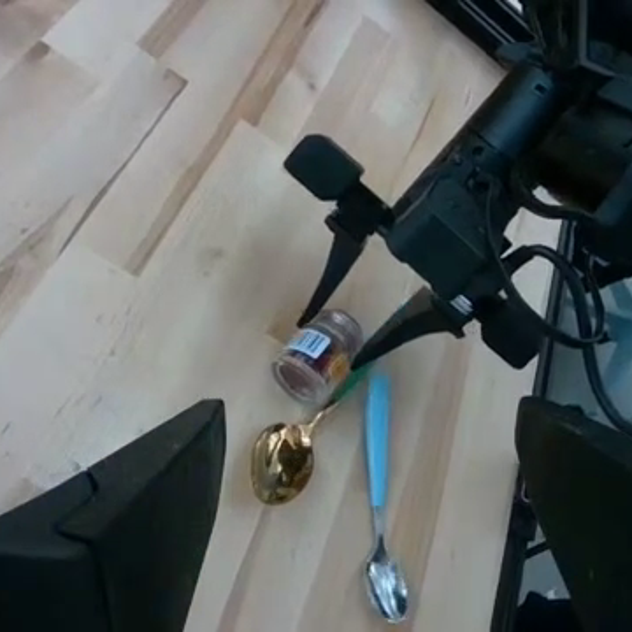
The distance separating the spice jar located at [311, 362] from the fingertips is 233 millimetres.
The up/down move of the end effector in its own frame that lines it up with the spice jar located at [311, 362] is 84 millimetres down.
